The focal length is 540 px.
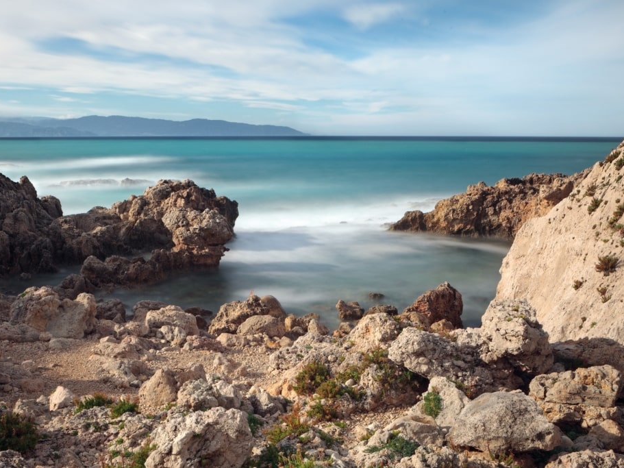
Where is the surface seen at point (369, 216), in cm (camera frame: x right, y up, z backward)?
(484, 150, -4593)

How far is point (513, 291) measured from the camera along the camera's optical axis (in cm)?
1547

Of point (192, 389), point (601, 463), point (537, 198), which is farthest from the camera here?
point (537, 198)

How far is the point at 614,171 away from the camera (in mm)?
14182

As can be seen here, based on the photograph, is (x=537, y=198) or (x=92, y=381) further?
(x=537, y=198)

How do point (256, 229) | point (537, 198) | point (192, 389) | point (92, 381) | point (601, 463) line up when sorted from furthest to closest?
point (256, 229)
point (537, 198)
point (92, 381)
point (192, 389)
point (601, 463)

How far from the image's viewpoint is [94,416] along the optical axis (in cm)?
875

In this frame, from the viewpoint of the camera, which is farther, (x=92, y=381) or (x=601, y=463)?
(x=92, y=381)

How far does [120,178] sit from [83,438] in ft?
219

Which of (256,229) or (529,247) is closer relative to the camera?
(529,247)

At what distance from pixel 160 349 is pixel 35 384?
3703 mm

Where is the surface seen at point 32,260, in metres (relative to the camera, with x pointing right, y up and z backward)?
(-12.55, -1.17, -24.24)

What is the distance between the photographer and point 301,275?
1073 inches

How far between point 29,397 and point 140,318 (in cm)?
727

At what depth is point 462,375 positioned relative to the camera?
9.44 metres

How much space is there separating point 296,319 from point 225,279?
8.90 metres

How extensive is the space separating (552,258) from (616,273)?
2535 millimetres

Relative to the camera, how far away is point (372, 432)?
853 cm

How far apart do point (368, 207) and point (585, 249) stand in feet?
122

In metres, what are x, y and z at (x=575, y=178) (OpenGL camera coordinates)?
(13.79, 2.90, -28.74)

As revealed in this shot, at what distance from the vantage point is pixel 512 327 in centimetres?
951

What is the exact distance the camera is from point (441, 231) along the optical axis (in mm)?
34645

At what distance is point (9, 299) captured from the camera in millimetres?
19210
